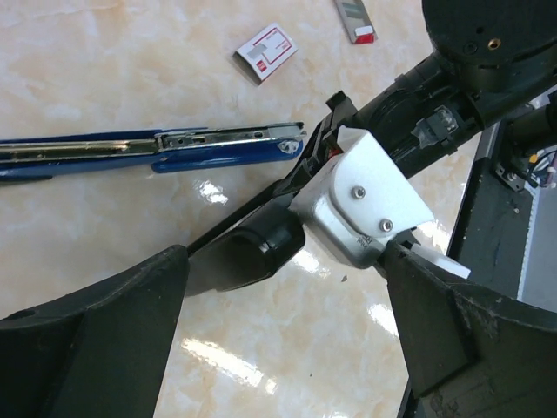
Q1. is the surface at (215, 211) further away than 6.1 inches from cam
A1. yes

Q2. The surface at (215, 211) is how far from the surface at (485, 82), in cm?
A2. 22.6 centimetres

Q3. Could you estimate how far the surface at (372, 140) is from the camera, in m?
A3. 0.144 metres

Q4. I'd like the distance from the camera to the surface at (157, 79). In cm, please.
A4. 30.8 centimetres

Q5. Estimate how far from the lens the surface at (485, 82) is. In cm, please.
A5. 14.4 centimetres

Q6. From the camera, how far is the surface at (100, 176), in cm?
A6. 26.9 centimetres

